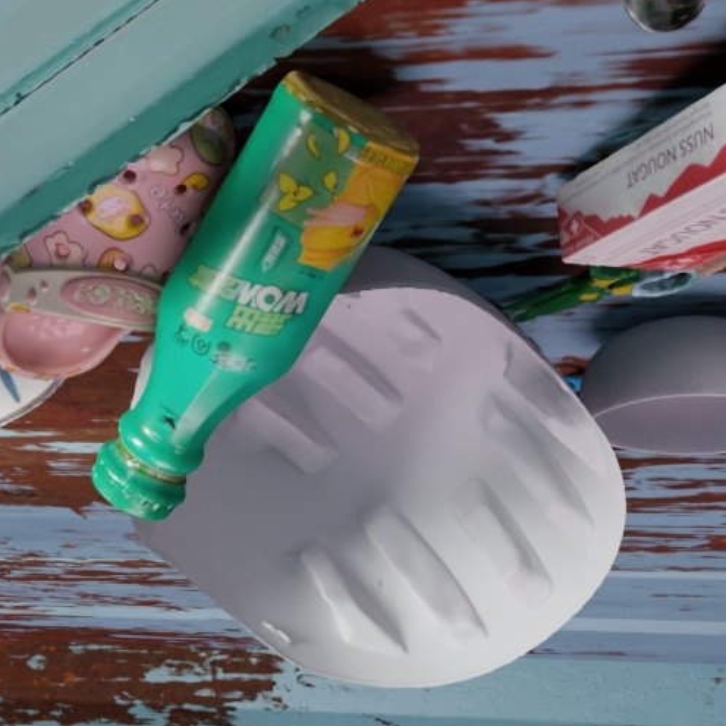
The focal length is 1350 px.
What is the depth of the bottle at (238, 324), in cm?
59.6
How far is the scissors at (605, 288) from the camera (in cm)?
78.4
